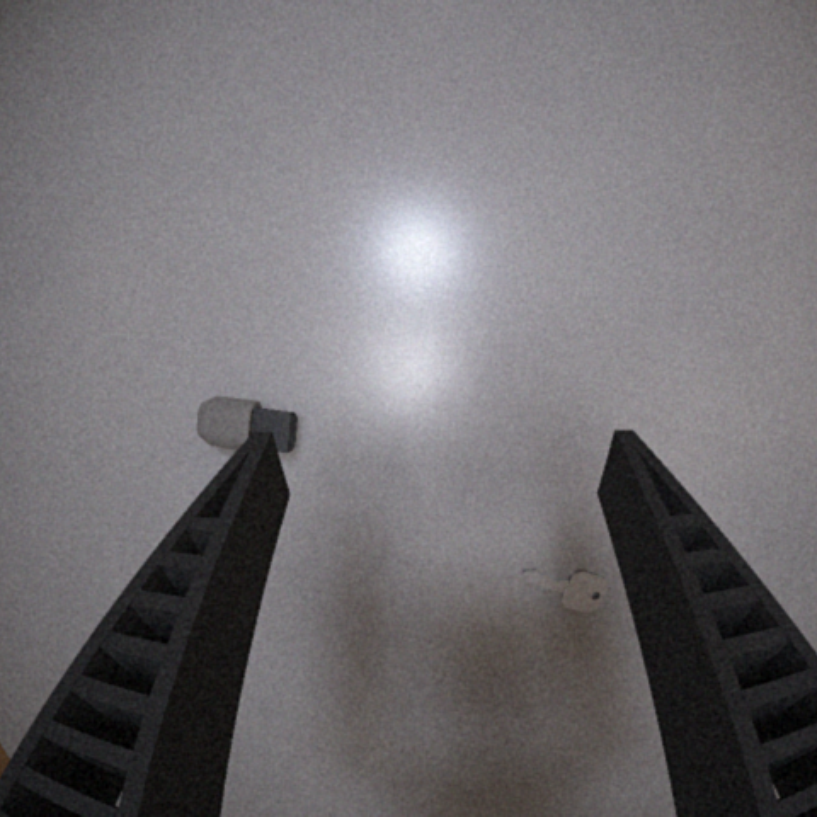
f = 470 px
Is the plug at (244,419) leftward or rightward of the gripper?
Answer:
Easy: left.
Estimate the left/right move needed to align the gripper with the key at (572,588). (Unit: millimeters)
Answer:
54 mm right.
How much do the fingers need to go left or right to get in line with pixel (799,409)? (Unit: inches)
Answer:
7.0 in right.
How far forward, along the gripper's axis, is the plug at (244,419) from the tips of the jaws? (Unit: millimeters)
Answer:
Still 70 mm.
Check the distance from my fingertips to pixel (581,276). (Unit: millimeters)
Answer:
Around 129 mm to pixel (581,276).
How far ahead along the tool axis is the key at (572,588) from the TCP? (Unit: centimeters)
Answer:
About 3.9 cm along the axis.
